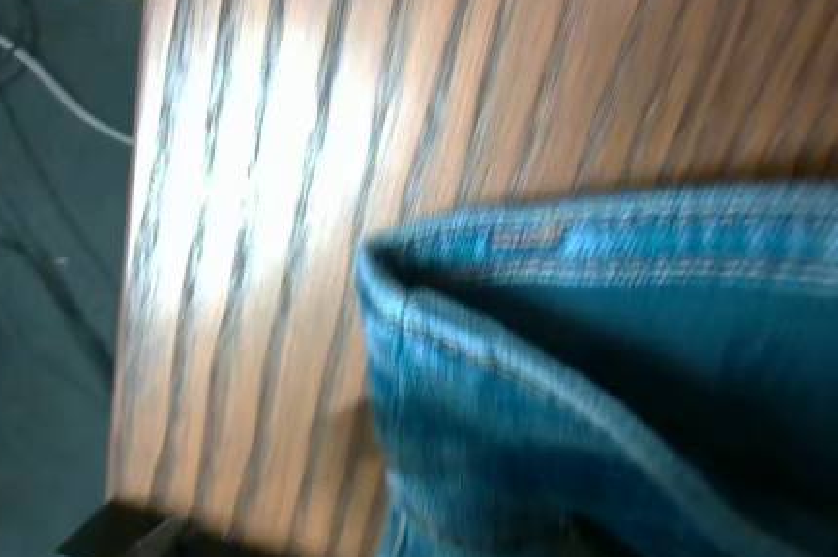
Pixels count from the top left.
Which side of the image should the jeans at (684, 424) move toward to become horizontally centred?
Answer: left
Does the waistband at (628, 240) lie more than 10 cm away from the gripper's fingertips in a direct line? Reply YES or NO.
Answer: NO
The direction from the jeans at (684, 424) to the waistband at (628, 240) in the image: down or up?
Answer: up
